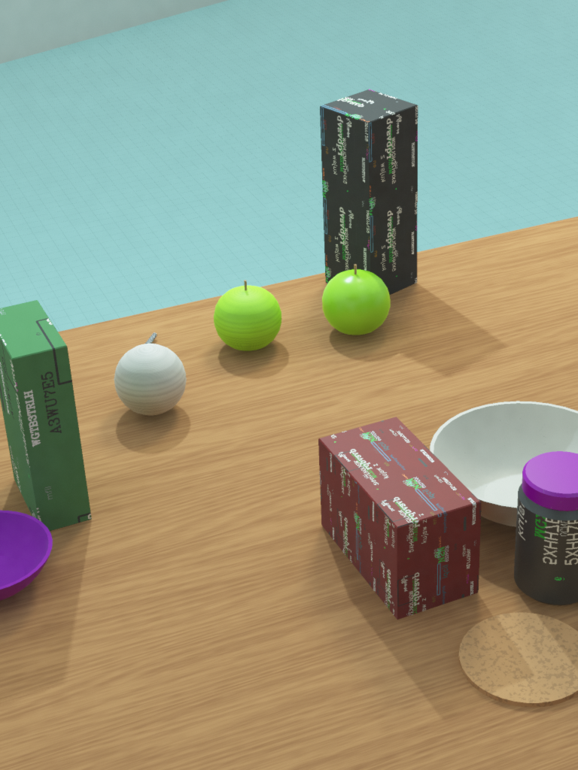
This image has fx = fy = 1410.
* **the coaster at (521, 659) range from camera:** 98 cm
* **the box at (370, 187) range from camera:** 139 cm
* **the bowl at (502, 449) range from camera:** 118 cm
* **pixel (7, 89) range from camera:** 459 cm
